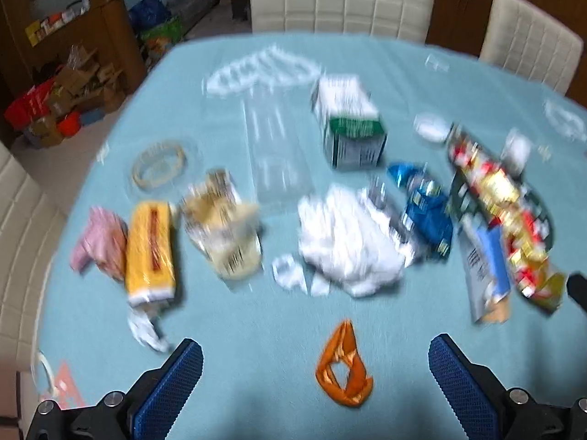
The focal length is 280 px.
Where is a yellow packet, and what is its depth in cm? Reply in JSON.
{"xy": [150, 250], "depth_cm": 16.9}
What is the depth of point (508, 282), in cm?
16.9
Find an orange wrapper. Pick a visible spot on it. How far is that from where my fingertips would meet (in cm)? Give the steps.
Where the fingertips would meet: at (314, 332), depth: about 13.1 cm
Orange wrapper: at (344, 367), depth: about 16.7 cm
Ahead = object depth - fingertip depth = 16.7 - 13.1 = 3.6 cm
Right of the fingertips: about 1.8 cm
Down from the fingertips: about 3.3 cm
Straight-line distance = sqrt(ahead^2 + right^2 + down^2) = sqrt(3.6^2 + 1.8^2 + 3.3^2) = 5.2 cm
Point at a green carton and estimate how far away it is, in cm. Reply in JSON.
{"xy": [352, 127], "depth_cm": 20.4}
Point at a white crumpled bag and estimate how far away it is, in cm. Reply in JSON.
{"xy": [347, 241], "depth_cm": 17.5}
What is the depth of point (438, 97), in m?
0.302
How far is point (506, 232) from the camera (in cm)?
20.1
